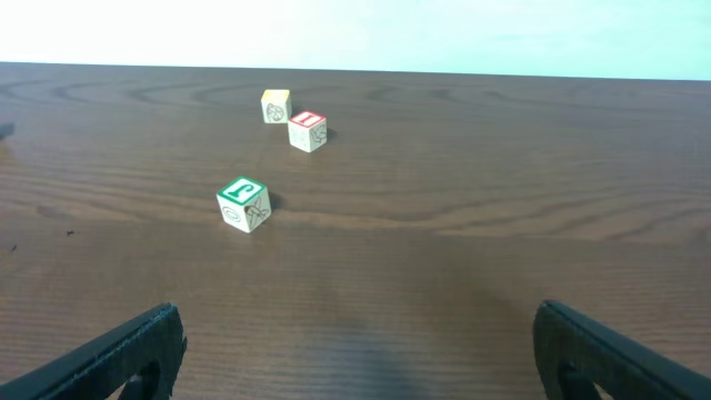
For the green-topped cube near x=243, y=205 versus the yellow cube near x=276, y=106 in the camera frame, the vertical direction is down.
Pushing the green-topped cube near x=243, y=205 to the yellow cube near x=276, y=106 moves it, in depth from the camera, farther
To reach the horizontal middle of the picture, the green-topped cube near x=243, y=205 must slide right.
